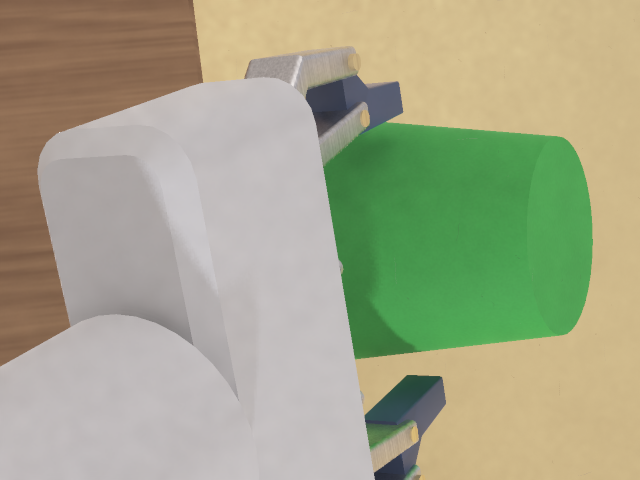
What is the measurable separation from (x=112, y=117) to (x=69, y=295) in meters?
0.039

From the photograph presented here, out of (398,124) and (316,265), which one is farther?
(398,124)

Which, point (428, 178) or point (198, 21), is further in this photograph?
point (198, 21)

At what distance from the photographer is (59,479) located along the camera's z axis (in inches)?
8.13

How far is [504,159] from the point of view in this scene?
0.343m

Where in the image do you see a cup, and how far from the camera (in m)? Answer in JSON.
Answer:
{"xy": [459, 237], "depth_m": 0.339}

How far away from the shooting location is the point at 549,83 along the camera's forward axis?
1260 millimetres

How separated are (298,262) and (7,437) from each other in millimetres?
88

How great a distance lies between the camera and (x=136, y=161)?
0.800ft

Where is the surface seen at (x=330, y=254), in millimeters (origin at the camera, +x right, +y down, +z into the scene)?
(2, 3, 290)

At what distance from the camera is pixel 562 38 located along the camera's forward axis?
1272 mm

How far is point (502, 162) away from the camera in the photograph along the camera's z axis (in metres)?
0.343

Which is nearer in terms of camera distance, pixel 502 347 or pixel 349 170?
pixel 349 170

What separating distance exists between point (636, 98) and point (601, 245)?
0.524 feet

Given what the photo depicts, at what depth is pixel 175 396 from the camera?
0.770 feet

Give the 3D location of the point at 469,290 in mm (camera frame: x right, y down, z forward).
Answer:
(41, 14, 342)

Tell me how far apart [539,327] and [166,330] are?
0.134 metres

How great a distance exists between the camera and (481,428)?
1177 millimetres
